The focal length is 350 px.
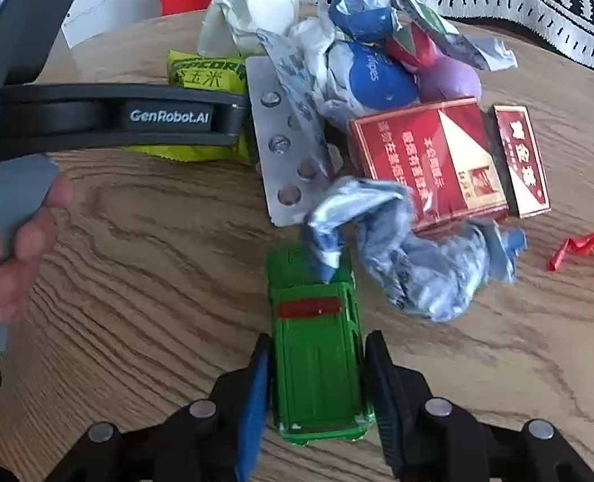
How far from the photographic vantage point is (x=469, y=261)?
0.316 ft

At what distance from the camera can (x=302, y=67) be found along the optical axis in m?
0.149

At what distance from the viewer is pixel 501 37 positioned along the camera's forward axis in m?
0.285

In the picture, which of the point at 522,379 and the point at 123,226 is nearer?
the point at 522,379

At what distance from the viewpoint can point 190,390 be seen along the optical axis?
111 mm

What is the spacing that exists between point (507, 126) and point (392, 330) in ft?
0.321

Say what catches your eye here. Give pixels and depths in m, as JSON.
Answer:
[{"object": "green toy car", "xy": [315, 342], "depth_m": 0.097}, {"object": "red cigarette box", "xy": [437, 163], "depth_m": 0.121}, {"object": "blue wipes pack", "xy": [380, 73], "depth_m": 0.154}]

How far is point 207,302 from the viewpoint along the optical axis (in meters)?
0.132

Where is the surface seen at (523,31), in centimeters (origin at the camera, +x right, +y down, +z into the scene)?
(56.8, -56.0, 62.2)

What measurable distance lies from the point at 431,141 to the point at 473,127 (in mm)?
21

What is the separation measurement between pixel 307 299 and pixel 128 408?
0.082 meters

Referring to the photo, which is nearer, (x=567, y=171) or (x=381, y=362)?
(x=381, y=362)

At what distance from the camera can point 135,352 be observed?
12.2cm

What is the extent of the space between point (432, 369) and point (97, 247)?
0.534ft

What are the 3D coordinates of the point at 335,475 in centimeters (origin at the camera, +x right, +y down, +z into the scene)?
(1.1, 7.4, 9.0)

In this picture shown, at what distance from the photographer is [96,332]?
0.128 m

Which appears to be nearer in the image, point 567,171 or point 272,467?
point 272,467

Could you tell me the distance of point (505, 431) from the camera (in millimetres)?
65
